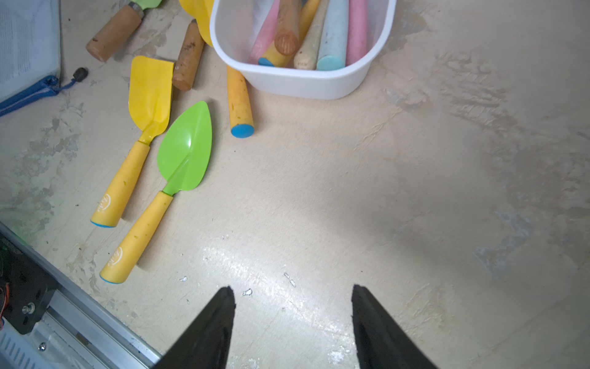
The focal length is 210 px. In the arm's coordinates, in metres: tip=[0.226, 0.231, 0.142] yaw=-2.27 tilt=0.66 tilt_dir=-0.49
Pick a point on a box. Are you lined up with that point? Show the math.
Box: pixel (303, 86)
Spot straight below the gripper: (312, 257)
Offset right in the picture ≈ -0.002 m
Offset up in the picture ≈ 0.155 m
Picture right, in the arm's axes = (cos(yaw), sin(yaw)) = (cos(-2.27), sin(-2.27)) = (-0.644, -0.765)
Picture up, in the arm's axes = (-sin(yaw), cos(yaw)) = (0.765, -0.644)
Move = offset right × picture right + offset up × picture up = -0.002 × (-0.644, -0.765) + 0.155 × (0.765, -0.644) = (0.120, -0.098) m
Goal = tip + move = (0.226, 0.231) + (0.120, -0.098) = (0.346, 0.133) m
Length of the move = √(0.120² + (-0.098)²) = 0.155 m
Lined up (within 0.02 m)? 0.155 ≥ 0.02, so no
